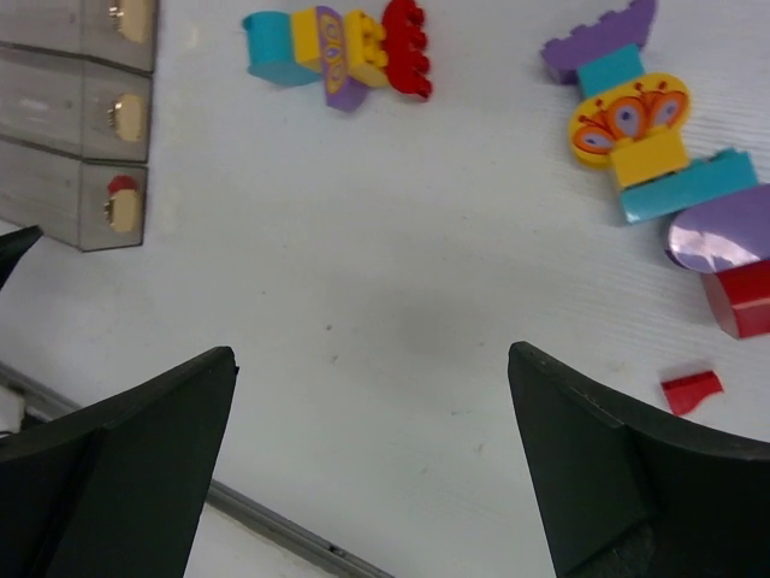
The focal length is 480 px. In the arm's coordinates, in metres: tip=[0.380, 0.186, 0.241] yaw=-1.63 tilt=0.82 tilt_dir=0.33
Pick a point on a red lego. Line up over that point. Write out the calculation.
Red lego: at (404, 42)
Spot straight below the gripper: (491, 282)
Error right in the image ≈ -0.051 m
Error up in the image ≈ 0.159 m
Image right, in the arm's axes = (cos(yaw), sin(yaw)) = (cos(-1.63), sin(-1.63)) = (-0.059, -0.998)
Image up, in the arm's axes = (-sin(yaw), cos(yaw)) = (0.998, -0.059)
Move = error right × image right + error up × image up = -0.051 × (-0.059, -0.998) + 0.159 × (0.998, -0.059) = (0.162, 0.042) m
Goal = tip + move = (0.380, 0.186) + (0.162, 0.042) = (0.542, 0.228) m
Distance to move = √(0.162² + 0.042²) = 0.167 m
Lined up already (within 0.02 m)? 0.167 ≥ 0.02, so no
